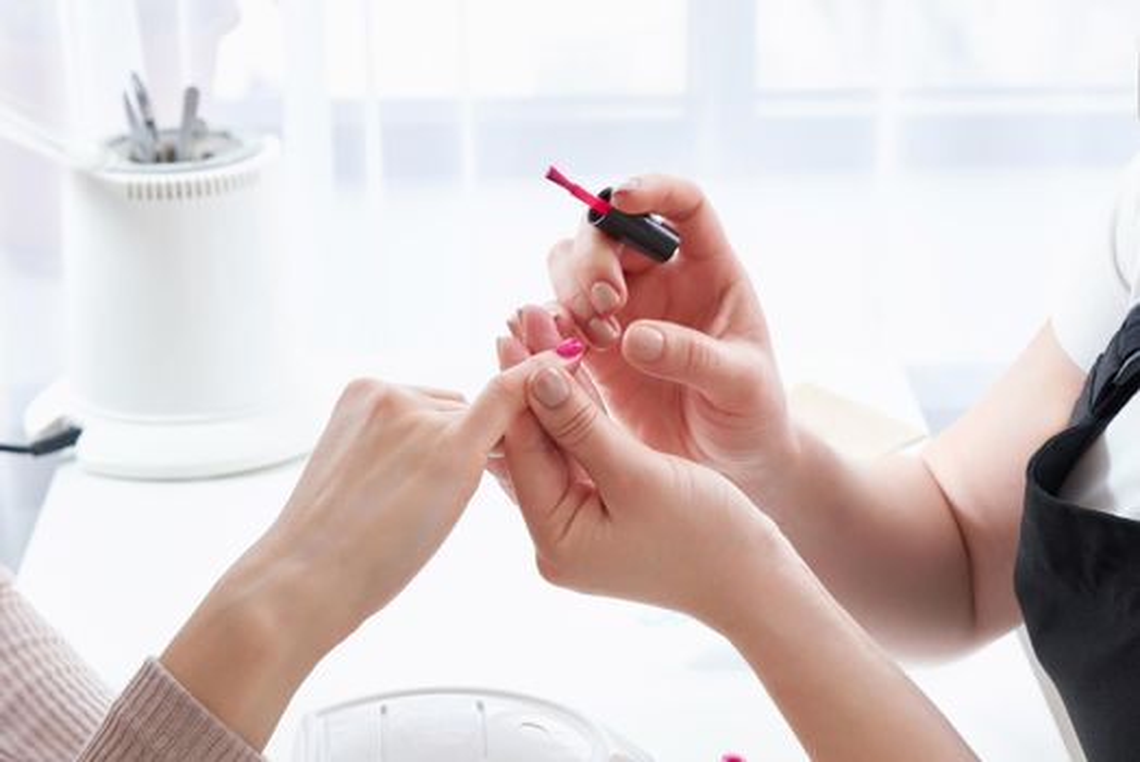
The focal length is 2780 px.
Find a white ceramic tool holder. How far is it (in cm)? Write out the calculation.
Pixel: (179, 316)
Opposite edges: (175, 164), (183, 477)
Span in pixels = sqrt((183 - 175)^2 + (477 - 164)^2) = 313 px
True span: about 14.4 cm
Distance from the camera = focal length * true span / span in pixels = 2780 * 14.4 / 313 = 127.9 cm
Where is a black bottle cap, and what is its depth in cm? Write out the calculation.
Pixel: (636, 231)
Opposite edges: (590, 210), (675, 249)
Span in pixels = sqrt((675 - 590)^2 + (249 - 210)^2) = 94 px
True span: about 3.6 cm
Distance from the camera = focal length * true span / span in pixels = 2780 * 3.6 / 94 = 106.5 cm
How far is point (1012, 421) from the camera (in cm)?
114.6
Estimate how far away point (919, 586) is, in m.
1.164
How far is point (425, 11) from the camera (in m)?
1.511
